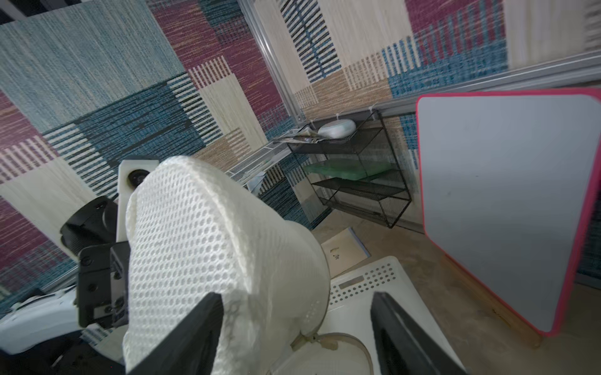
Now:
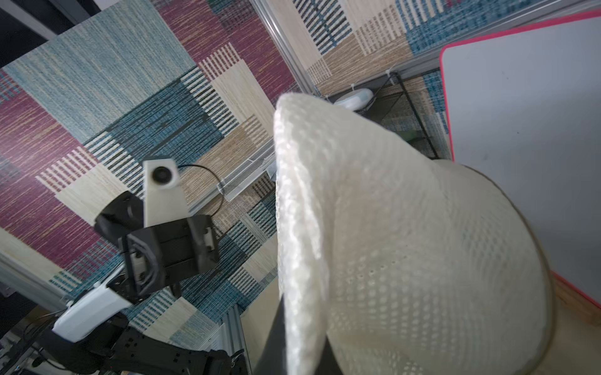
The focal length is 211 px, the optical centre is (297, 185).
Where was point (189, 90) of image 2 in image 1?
[174, 94]
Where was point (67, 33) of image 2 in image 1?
[44, 15]
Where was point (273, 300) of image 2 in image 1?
hidden
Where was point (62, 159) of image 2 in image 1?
[12, 147]
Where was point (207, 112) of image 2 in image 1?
[190, 119]
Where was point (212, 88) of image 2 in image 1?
[199, 96]
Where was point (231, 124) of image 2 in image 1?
[214, 134]
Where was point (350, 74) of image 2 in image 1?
[335, 104]
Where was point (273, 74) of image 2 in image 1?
[262, 92]
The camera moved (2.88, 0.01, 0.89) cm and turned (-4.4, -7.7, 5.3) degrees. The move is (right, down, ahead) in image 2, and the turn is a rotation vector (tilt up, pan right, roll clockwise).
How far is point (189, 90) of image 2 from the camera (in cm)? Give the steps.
Match in image 1: (174, 94)
Lens distortion: small, but non-square pixels can throw off triangulation
Estimated depth ~ 68.7 cm
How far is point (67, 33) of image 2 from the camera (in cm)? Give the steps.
Match in image 1: (44, 15)
Lens distortion: small, but non-square pixels can throw off triangulation
Estimated depth ~ 55.8 cm
